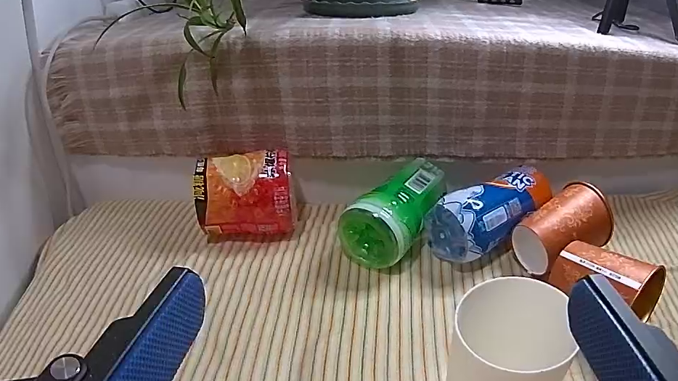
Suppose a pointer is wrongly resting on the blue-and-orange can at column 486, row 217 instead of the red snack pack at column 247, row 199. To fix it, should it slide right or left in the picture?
left
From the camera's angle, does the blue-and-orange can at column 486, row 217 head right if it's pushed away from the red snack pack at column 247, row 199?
yes
